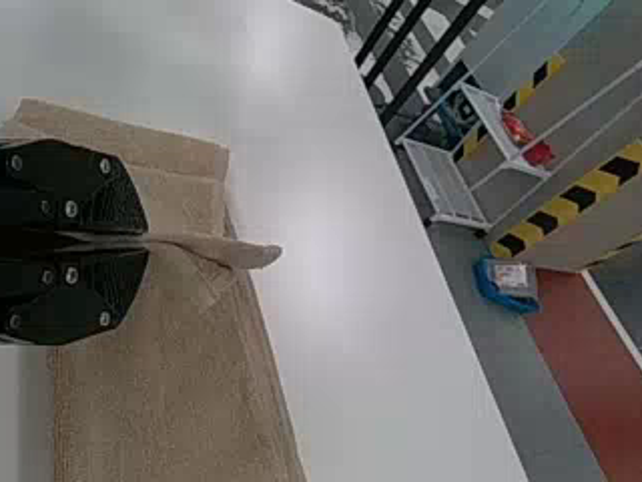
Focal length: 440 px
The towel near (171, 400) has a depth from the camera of 0.29m.
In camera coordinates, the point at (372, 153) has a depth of 0.66m.
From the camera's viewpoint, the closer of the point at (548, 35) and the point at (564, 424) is the point at (564, 424).
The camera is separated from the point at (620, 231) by 2.34m.
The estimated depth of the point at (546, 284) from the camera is 2.48m.
